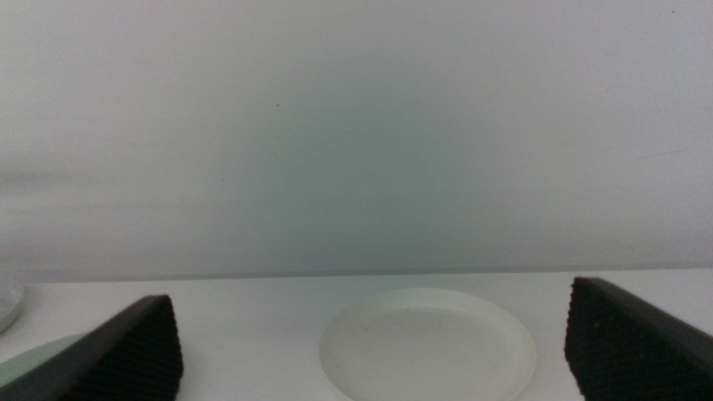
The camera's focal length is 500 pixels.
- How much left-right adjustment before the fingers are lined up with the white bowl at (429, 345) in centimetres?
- Right by 6.4 cm.
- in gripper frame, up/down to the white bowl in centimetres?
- Down by 22.1 cm.
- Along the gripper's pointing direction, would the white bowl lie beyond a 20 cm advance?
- Yes.
